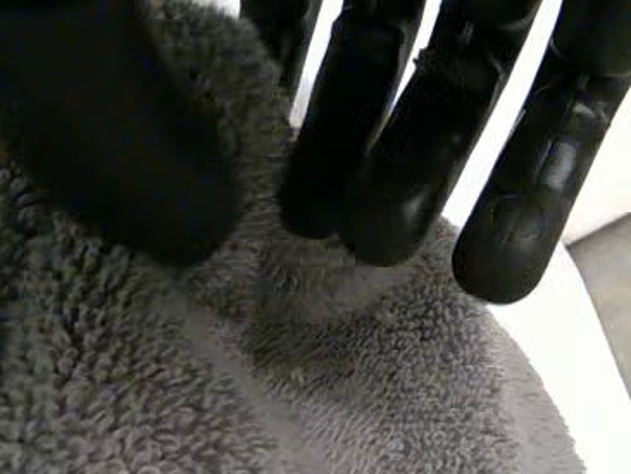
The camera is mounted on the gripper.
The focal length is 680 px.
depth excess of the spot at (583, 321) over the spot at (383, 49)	21.2 inches
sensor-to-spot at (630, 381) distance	27.5 inches
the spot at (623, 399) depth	25.9 inches
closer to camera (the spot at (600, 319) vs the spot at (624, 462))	The spot at (624, 462)
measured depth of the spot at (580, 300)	28.5 inches
